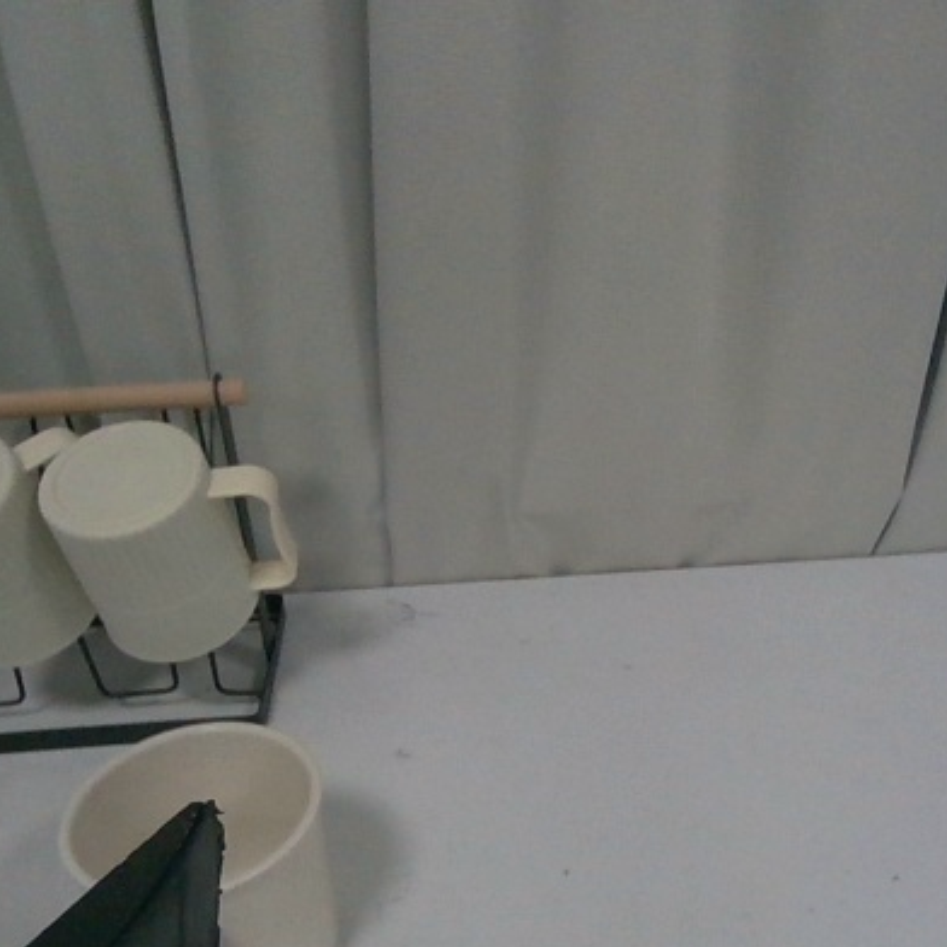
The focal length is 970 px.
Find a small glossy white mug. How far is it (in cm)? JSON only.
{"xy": [134, 501], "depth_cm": 42.3}
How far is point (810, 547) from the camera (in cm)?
66.1
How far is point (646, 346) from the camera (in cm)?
55.5
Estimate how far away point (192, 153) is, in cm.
46.3
